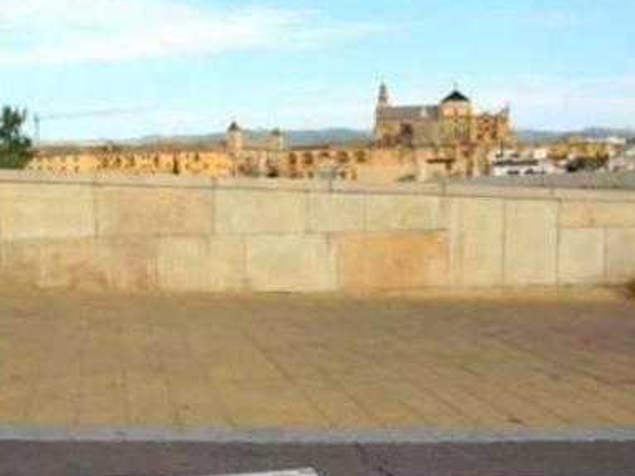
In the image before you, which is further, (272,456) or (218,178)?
(218,178)

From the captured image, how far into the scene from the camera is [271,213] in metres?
11.2

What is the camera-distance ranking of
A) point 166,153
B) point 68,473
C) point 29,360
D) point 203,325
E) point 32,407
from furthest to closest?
1. point 166,153
2. point 203,325
3. point 29,360
4. point 32,407
5. point 68,473

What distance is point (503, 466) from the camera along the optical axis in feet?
15.6

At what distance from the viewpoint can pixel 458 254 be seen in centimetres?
1178

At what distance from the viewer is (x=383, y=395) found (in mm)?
6258

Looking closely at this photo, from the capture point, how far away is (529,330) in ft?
30.1

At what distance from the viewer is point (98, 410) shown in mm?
5536

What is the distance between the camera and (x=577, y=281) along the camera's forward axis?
12.1m

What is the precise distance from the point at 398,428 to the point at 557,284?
22.8 feet

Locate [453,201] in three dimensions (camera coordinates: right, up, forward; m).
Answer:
(1.37, 0.37, 11.74)

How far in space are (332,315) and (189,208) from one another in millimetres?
2113

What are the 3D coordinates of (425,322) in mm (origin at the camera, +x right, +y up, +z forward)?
(892, -714, 9511)

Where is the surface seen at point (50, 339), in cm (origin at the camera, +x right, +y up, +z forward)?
(-190, -72, 775)

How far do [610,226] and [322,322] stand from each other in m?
4.26

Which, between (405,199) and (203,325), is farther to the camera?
(405,199)

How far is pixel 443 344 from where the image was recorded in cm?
830

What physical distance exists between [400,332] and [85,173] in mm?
3885

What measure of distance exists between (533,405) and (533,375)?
973 mm

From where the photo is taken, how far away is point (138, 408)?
18.5ft

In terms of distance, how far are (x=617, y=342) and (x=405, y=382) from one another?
8.53 feet

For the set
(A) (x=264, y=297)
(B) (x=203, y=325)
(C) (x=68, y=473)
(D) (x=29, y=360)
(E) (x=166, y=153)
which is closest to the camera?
(C) (x=68, y=473)

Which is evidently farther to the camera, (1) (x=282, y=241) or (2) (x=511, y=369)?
(1) (x=282, y=241)
